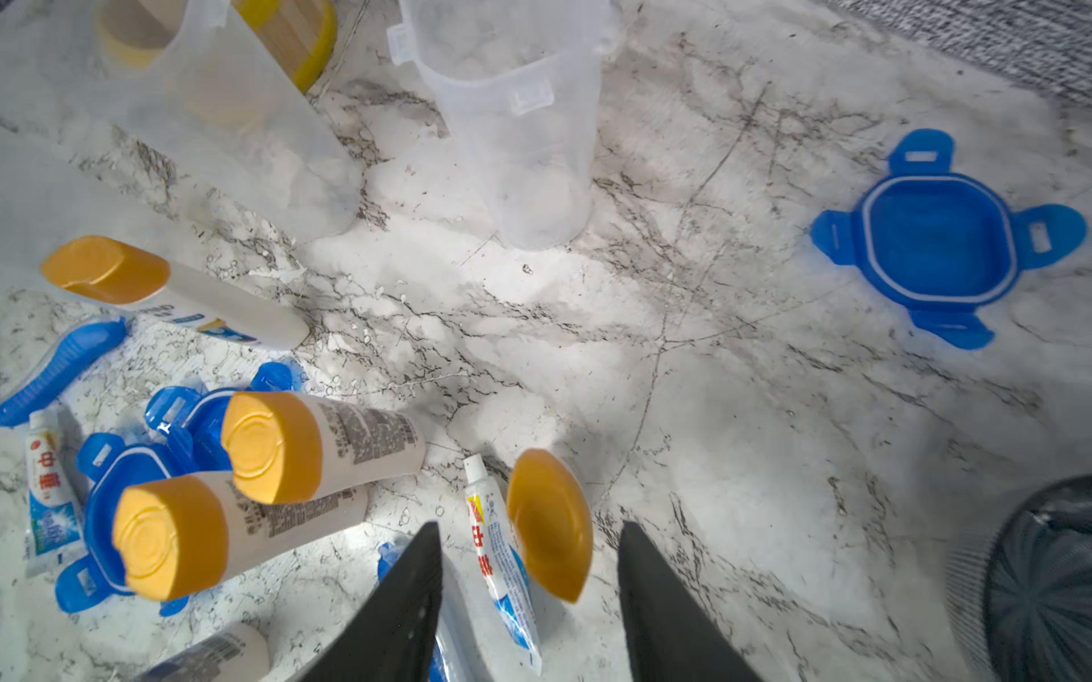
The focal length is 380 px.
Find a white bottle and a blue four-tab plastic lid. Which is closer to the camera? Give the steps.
White bottle: at (100, 268), depth ~ 16.1 cm
Blue four-tab plastic lid: at (930, 235), depth ~ 23.0 cm
Depths: 16.1 < 23.0
Closer: white bottle
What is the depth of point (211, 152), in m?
0.20
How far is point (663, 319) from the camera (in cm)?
24.4
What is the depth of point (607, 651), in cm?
20.7
